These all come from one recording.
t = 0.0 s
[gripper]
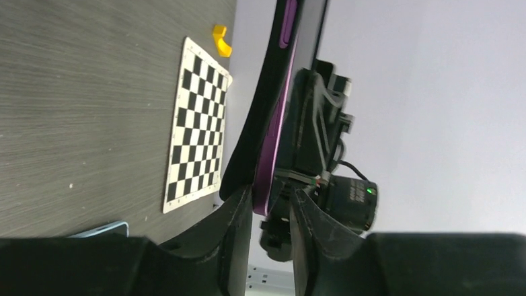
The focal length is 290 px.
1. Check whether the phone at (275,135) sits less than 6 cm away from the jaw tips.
yes
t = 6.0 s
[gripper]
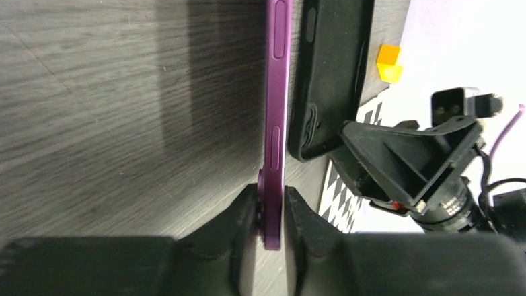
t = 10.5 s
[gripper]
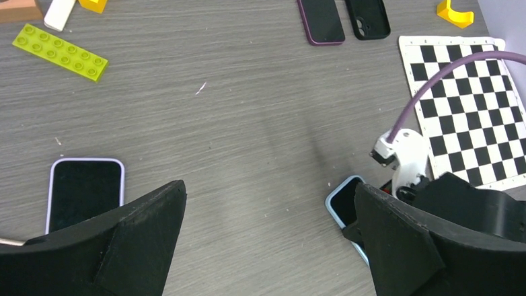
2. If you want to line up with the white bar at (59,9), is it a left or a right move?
left
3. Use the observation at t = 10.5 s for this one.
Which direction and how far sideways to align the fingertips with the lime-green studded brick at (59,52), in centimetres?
26.1 to the left
